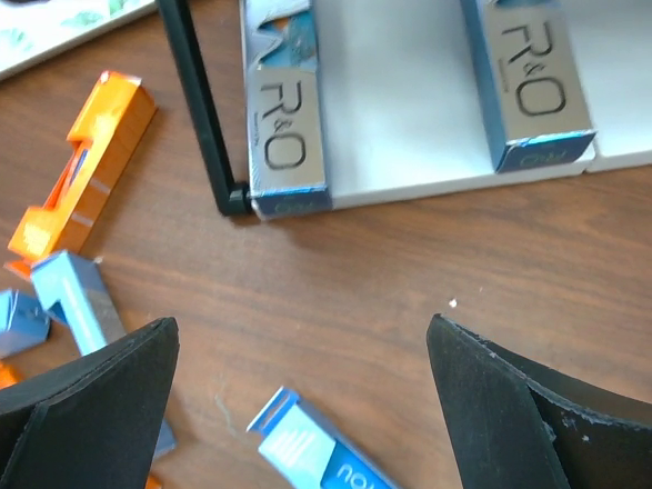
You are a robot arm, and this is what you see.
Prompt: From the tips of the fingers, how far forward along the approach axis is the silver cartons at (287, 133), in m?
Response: Approximately 0.157 m.

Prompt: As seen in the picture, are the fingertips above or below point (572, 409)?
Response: The fingertips appear above point (572, 409) in the picture.

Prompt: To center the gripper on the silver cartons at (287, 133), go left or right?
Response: Going by the photo, left.

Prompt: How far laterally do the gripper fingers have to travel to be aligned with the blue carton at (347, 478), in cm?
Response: That's 2.7 cm right.

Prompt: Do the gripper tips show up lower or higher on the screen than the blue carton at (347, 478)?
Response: The gripper tips are higher in the photo.

